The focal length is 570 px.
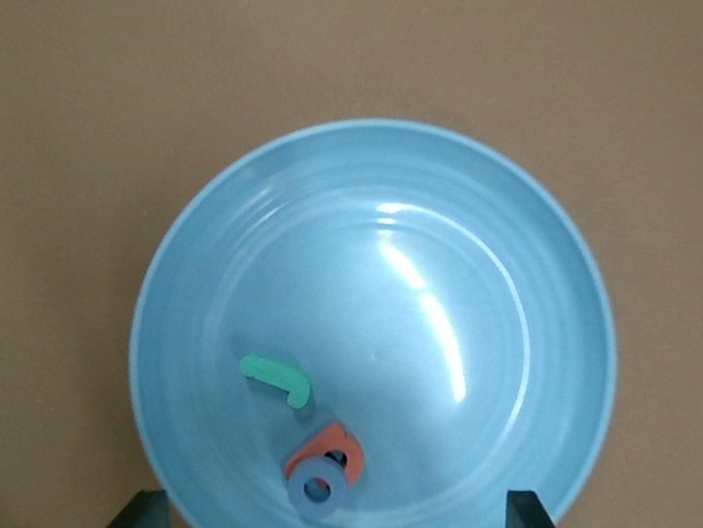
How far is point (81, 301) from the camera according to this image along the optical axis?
0.853 ft

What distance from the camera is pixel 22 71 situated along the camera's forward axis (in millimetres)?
267

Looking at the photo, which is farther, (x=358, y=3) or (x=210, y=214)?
(x=358, y=3)

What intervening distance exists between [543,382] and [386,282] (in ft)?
0.271

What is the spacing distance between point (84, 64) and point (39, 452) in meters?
0.176

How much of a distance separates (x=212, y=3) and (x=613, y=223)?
0.697ft

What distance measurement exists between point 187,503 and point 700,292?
0.249m

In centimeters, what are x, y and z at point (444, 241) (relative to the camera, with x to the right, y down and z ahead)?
(4.2, -1.0, 25.7)

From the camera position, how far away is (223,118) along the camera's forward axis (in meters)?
0.266

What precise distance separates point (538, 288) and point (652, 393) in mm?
77

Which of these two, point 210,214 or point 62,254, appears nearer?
point 210,214

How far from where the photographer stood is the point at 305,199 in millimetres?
254

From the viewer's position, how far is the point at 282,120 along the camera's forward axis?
0.873ft

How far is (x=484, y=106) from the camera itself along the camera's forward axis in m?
0.267

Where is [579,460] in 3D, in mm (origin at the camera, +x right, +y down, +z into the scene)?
(96, 83, 232)

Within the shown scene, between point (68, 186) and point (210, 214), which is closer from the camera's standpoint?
point (210, 214)

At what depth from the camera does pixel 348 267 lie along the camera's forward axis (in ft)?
0.843

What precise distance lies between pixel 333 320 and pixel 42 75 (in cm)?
17.3

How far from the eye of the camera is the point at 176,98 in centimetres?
26.6

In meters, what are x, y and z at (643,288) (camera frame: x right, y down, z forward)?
(0.137, 0.011, 0.262)

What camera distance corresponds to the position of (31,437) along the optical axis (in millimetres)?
256
